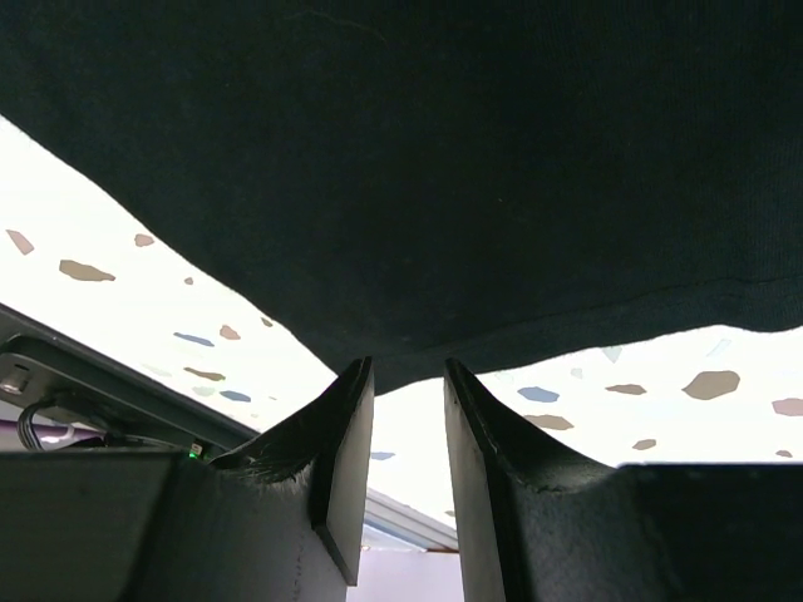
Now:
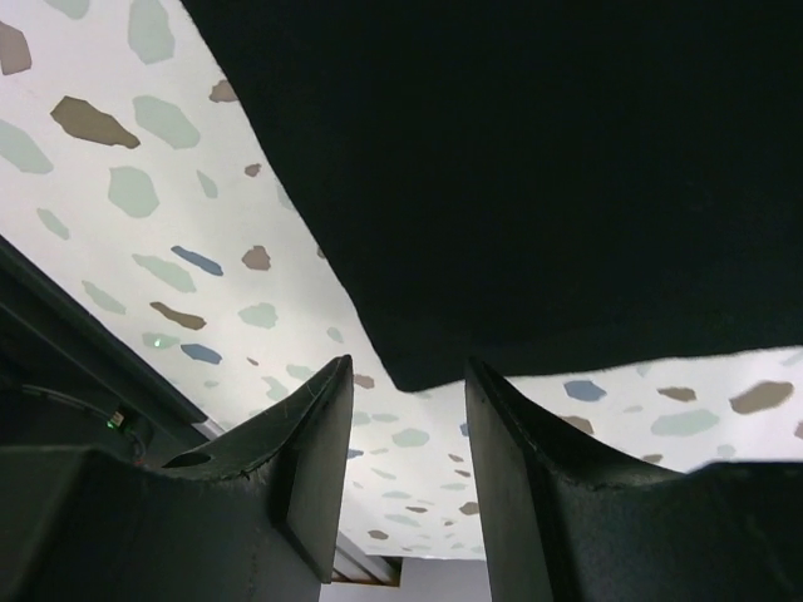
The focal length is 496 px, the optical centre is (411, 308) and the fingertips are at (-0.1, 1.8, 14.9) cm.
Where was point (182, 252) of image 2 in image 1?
[181, 335]
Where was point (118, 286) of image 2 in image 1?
[159, 361]
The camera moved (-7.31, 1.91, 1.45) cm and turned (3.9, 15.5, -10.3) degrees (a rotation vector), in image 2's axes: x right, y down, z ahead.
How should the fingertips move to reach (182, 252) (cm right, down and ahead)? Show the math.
In image 1: (181, 335)
Lens distortion: small
Corrected for the turn = (181, 335) rotated by (-3.9, -15.5, 10.3) degrees = (-16, 314)
Parallax in x = -16 - 182 = -198 px
Pixels from centre = -16 - 411 = -427 px
Depth = (focal length * move right - pixels from centre * move ahead) / parallax = (496 * (-7.31) - (-427) * 1.45) / (-198) = (-3625.76 - (-619.15)) / (-198) = -3006.61 / (-198) = 15.2 cm
Right of the camera = (x - centre x) * depth / focal length = (182 - 411) * 15.2 / 496 = -7.0 cm
Down from the camera = (y - centre y) * depth / focal length = (252 - 308) * 15.2 / 496 = -1.7 cm
Offset = (right, down, depth) - fingertips = (-7.0, -1.7, 15.2) - (-0.1, 1.8, 14.9) = (-6.9, -3.5, 0.3) cm
Between the fingers? no
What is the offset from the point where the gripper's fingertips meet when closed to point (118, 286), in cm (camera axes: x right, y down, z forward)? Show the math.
In image 1: (159, 361)
Lens distortion: small
Corrected for the turn = (159, 361) rotated by (-3.9, -15.5, 10.3) degrees = (-55, 340)
Parallax in x = -55 - 118 = -173 px
Pixels from centre = -55 - 411 = -466 px
Depth = (focal length * move right - pixels from centre * move ahead) / parallax = (496 * (-7.31) - (-466) * 1.45) / (-173) = (-3625.76 - (-675.7)) / (-173) = -2950.06 / (-173) = 17.1 cm
Right of the camera = (x - centre x) * depth / focal length = (118 - 411) * 17.1 / 496 = -10.1 cm
Down from the camera = (y - centre y) * depth / focal length = (286 - 308) * 17.1 / 496 = -0.8 cm
Offset = (right, down, depth) - fingertips = (-10.1, -0.8, 17.1) - (-0.1, 1.8, 14.9) = (-10.0, -2.6, 2.2) cm
Between the fingers? no
